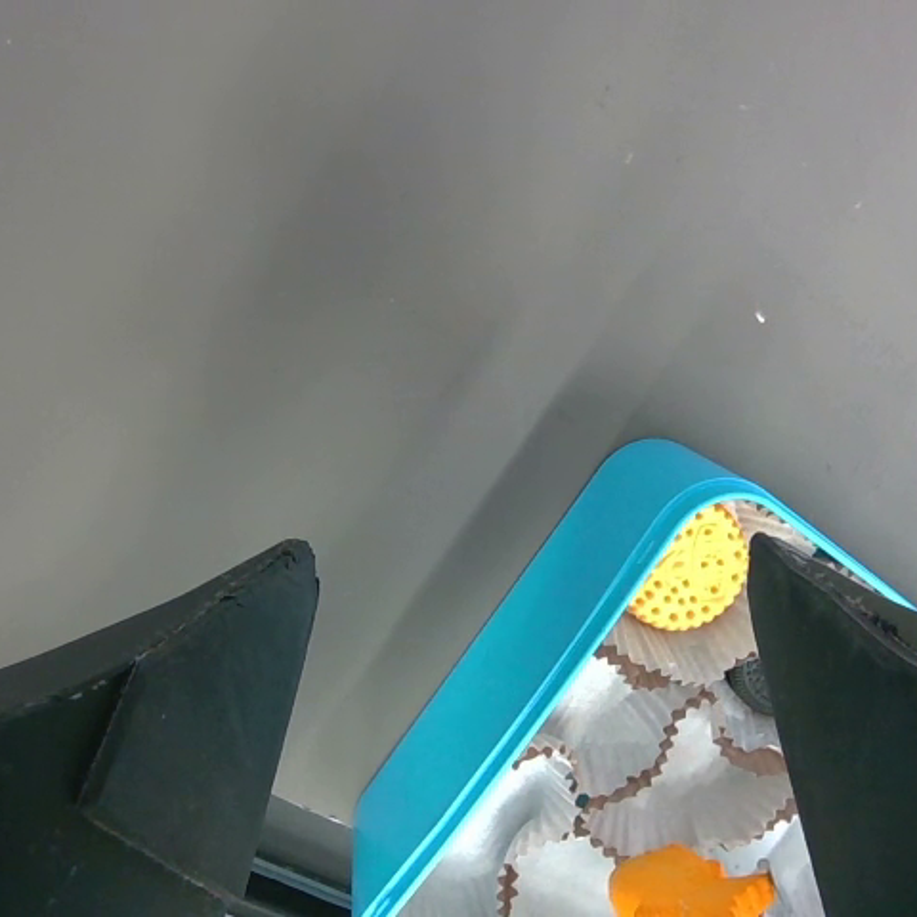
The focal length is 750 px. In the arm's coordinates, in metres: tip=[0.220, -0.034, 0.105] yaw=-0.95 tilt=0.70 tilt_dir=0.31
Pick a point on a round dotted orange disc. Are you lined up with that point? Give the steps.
Round dotted orange disc: at (698, 577)
Spot straight below the gripper: (458, 462)
Gap right in the picture ≈ 0.078 m
Gap up in the picture ≈ -0.041 m
Picture right, in the arm's axes = (cos(yaw), sin(yaw)) = (cos(-0.95), sin(-0.95)) = (0.582, -0.813)
Picture up, in the arm's axes = (-sin(yaw), cos(yaw)) = (0.813, 0.582)
Move = gap right × picture right + gap up × picture up = 0.078 × (0.582, -0.813) + (-0.041) × (0.813, 0.582) = (0.012, -0.087) m
New position = tip + move = (0.220, -0.034) + (0.012, -0.087) = (0.232, -0.121) m
Length of the move = √(0.012² + (-0.087)²) = 0.088 m
Lined up (within 0.02 m)? 0.088 ≥ 0.02, so no
